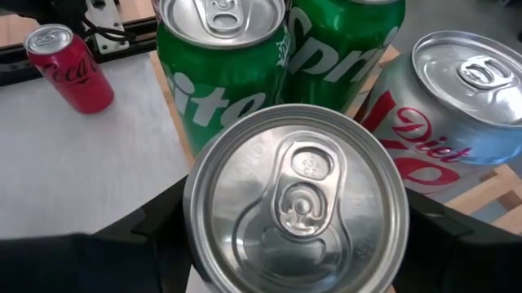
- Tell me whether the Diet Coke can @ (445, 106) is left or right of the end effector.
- Right.
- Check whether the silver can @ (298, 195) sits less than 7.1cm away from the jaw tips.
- Yes.
